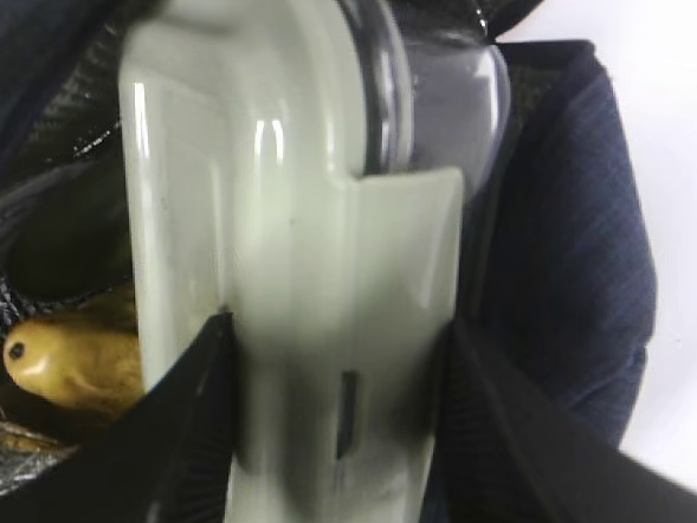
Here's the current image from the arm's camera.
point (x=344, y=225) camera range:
0.090 meters
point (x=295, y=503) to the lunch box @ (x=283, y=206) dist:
0.056 meters
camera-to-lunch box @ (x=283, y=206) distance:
0.095 meters
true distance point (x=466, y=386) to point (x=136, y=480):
0.050 meters
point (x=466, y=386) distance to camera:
0.093 meters
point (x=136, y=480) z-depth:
0.066 meters
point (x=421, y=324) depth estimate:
0.102 meters
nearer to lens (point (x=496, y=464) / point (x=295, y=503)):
Point (x=496, y=464)
